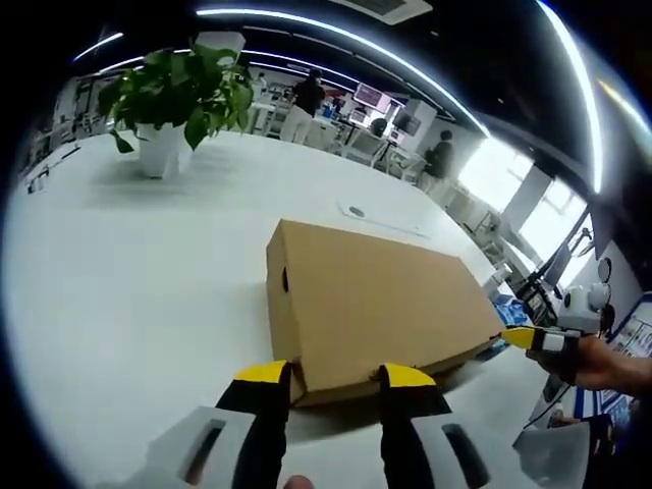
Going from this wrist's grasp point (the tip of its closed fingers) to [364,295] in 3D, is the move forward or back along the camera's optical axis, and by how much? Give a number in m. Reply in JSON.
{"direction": "forward", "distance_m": 0.034}

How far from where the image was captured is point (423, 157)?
257.9 centimetres

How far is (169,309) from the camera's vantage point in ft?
0.57

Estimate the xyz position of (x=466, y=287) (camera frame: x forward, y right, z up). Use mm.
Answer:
(249, 176, -31)

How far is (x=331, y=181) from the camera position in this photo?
610 millimetres

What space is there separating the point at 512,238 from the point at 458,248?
389.0cm

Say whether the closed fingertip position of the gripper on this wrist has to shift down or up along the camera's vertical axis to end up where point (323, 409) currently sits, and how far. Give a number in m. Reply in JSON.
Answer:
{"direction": "down", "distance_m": 0.086}

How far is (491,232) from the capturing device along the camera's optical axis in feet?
11.70

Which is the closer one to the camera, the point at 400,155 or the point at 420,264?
the point at 420,264

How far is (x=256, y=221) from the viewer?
1.101 feet

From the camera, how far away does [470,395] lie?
0.23 metres

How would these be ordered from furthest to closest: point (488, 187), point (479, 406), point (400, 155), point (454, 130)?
point (454, 130) → point (488, 187) → point (400, 155) → point (479, 406)

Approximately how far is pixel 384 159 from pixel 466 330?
140.70 inches

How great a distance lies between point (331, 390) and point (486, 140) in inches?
231.15

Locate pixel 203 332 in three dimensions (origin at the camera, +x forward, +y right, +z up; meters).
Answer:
(0.176, -0.131, -0.067)

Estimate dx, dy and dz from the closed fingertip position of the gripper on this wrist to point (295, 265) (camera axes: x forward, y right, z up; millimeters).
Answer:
(32, -27, 50)

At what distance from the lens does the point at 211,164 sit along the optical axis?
1.419 feet

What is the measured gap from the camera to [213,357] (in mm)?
164

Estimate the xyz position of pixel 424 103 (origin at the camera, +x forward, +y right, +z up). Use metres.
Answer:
(4.020, 2.300, 4.178)

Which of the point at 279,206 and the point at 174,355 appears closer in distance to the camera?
the point at 174,355

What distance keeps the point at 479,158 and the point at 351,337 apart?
564.1 cm

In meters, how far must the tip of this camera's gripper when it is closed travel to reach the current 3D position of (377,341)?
0.03

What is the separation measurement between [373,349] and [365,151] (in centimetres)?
278.8

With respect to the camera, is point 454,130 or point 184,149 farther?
point 454,130

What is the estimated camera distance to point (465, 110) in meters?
3.08

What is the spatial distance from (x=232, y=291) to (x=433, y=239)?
0.57 metres

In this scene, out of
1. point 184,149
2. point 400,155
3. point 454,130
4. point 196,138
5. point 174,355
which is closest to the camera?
point 174,355
